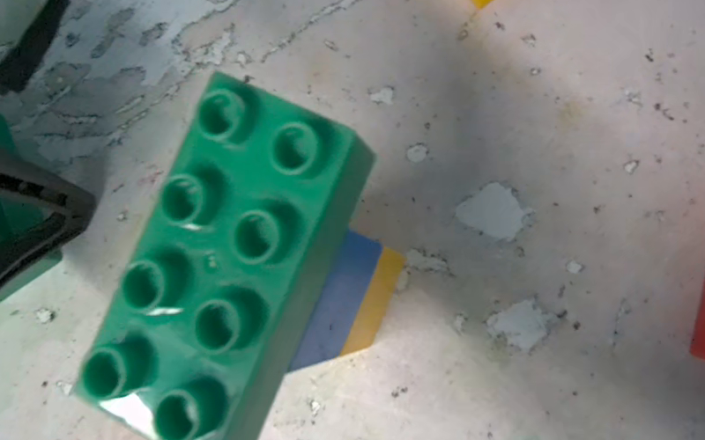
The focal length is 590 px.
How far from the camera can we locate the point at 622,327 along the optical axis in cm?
18.5

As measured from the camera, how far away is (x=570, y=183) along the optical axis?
0.19 m

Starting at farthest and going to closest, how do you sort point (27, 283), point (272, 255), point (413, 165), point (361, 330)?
point (27, 283) → point (413, 165) → point (361, 330) → point (272, 255)

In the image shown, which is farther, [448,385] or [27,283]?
[27,283]

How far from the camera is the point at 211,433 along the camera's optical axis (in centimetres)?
11.0

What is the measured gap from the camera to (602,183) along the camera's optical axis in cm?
19.2

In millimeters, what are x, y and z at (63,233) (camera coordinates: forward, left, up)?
(217, 100, -4)

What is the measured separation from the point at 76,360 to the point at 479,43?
181 millimetres

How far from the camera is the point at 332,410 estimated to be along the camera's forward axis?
203 millimetres

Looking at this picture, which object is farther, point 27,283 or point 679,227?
point 27,283

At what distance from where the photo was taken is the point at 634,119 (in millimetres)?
192

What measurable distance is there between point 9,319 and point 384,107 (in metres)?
0.16

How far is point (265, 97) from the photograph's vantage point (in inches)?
4.44

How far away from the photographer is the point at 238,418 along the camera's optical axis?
0.11m

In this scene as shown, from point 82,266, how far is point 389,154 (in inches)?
4.81

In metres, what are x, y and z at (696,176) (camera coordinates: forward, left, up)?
(0.186, -0.112, 0.013)

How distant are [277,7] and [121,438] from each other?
0.514ft

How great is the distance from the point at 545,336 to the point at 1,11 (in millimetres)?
247

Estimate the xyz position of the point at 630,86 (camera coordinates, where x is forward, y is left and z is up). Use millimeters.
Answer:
(194, -94, 42)

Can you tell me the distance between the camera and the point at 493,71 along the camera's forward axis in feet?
0.67

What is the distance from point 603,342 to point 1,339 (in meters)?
0.22

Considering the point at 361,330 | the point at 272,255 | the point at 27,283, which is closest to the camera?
the point at 272,255

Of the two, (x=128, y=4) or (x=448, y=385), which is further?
(x=128, y=4)
